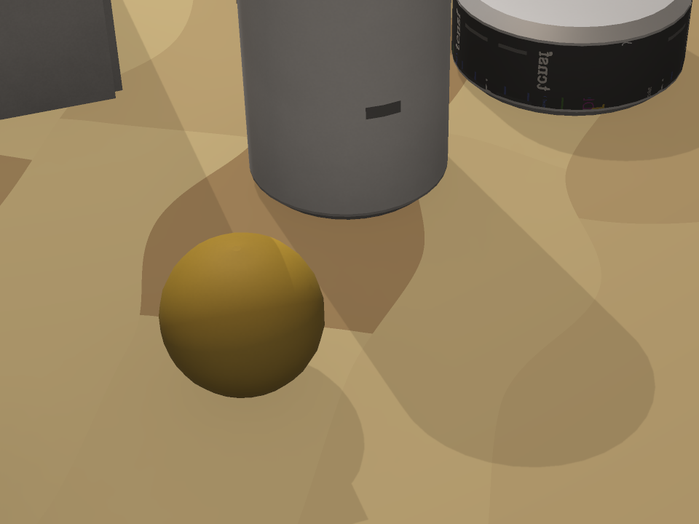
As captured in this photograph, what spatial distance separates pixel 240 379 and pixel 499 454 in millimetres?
70

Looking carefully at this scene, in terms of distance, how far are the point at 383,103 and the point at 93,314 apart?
10.7 cm

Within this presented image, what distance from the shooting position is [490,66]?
519 millimetres

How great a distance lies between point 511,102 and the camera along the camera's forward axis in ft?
1.711

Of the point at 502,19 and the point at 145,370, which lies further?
the point at 502,19

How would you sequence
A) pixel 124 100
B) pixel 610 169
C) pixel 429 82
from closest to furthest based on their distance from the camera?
pixel 429 82, pixel 610 169, pixel 124 100

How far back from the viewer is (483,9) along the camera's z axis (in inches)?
20.24

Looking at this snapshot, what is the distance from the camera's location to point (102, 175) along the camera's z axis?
0.497m

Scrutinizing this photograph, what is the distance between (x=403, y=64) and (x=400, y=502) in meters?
0.136

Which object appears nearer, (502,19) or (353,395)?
(353,395)

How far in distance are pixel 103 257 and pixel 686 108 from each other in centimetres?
21.1

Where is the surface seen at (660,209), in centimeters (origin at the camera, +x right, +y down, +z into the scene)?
(9.9, -1.7, 47.5)

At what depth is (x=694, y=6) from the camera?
1.912 feet

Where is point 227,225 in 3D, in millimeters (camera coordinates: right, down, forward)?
(-39, -12, 473)

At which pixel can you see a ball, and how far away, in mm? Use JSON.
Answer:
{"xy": [242, 314], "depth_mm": 380}

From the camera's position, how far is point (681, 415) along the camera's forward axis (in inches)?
15.72

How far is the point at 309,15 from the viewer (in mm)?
427

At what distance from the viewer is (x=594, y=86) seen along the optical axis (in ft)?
1.670
